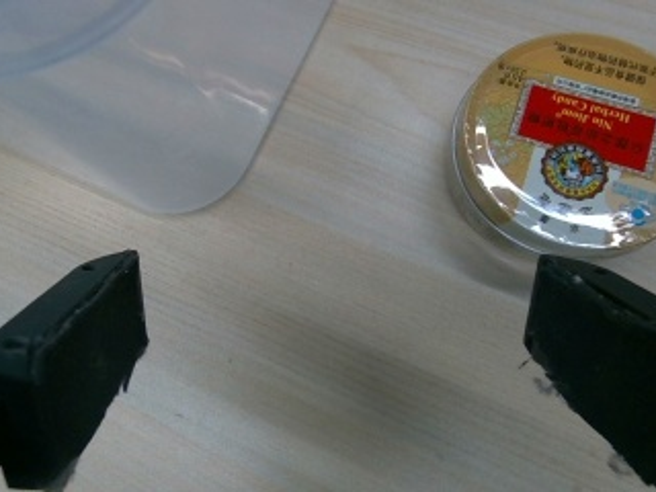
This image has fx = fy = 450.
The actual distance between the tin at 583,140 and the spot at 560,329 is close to 7.5 centimetres.
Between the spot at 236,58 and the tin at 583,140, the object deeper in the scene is the spot at 236,58.
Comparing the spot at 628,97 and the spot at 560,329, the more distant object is the spot at 628,97.
